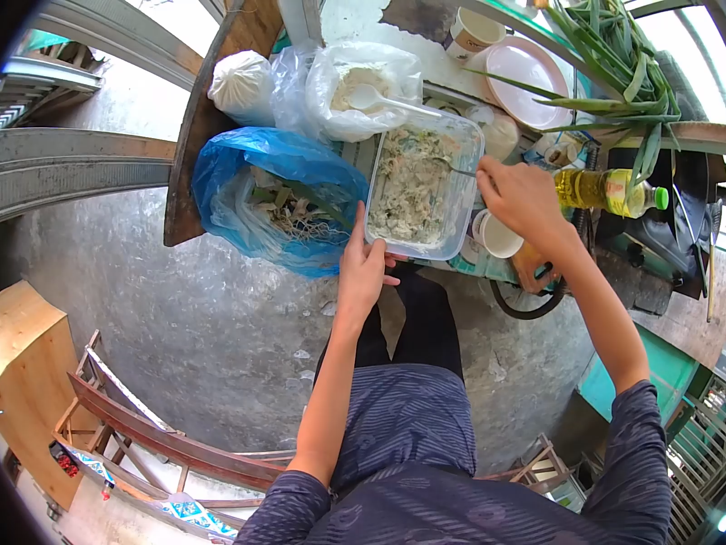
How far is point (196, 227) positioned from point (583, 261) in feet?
1.460

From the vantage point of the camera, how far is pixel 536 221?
23.7 centimetres

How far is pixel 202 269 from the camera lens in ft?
4.095

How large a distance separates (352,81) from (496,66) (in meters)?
0.368

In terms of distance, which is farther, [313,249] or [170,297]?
[170,297]

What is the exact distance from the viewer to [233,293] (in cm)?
129.4

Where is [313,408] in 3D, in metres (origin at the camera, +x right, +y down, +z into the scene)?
(-0.063, 0.168, 0.315)

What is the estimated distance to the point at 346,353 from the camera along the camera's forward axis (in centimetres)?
31.3

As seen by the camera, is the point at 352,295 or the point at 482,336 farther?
the point at 482,336

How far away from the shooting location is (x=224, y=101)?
0.719 feet

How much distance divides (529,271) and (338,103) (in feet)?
1.462

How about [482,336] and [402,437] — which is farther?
[482,336]

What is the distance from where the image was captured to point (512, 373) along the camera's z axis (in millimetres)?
1688

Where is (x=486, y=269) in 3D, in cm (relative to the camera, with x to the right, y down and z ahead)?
(22.5, -0.5, 47.5)

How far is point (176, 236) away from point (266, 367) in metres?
1.369

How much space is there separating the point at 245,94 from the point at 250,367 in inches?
60.15

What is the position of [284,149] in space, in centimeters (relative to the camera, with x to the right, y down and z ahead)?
(-7.8, -11.8, 24.5)

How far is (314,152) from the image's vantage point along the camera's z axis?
27.0 centimetres

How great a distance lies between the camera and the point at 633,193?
0.299 meters

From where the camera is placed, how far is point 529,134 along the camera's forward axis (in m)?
0.383

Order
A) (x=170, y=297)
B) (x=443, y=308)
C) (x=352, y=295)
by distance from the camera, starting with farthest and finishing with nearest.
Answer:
(x=170, y=297) → (x=443, y=308) → (x=352, y=295)

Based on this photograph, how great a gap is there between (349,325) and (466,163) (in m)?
0.286

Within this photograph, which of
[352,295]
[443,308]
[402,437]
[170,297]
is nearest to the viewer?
[352,295]
